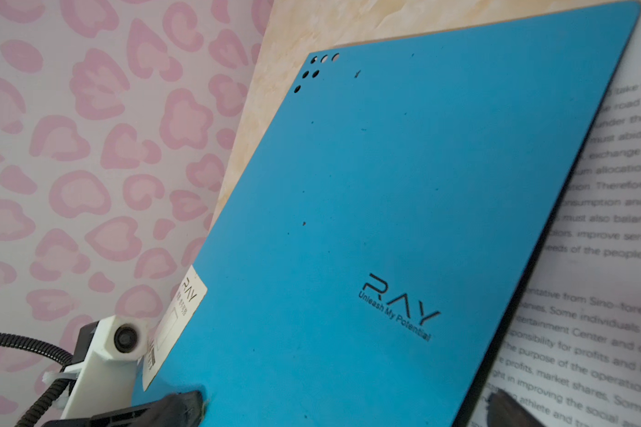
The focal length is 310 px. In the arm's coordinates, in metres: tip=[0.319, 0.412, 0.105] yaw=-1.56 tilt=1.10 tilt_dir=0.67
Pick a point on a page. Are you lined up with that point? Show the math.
Page: at (637, 358)
Where the gripper would land if it went straight down: (429, 391)
Gap right in the image: about 0.062 m
Gap up in the image: about 0.013 m
Image right, in the arm's axes = (cos(yaw), sin(yaw)) = (cos(-1.56), sin(-1.56)) = (0.011, -1.000)
Image up, in the arm's axes = (-sin(yaw), cos(yaw)) = (1.000, 0.011)
Move = gap right * image right + gap up * image up = 0.062 * (0.011, -1.000) + 0.013 * (1.000, 0.011) = (0.014, -0.062) m
Target = tip + move = (0.319, 0.412) + (0.014, -0.062) = (0.333, 0.350) m
Length of the move = sqrt(0.014^2 + (-0.062)^2) = 0.064 m
Lined up (within 0.02 m)? 0.064 >= 0.02, so no
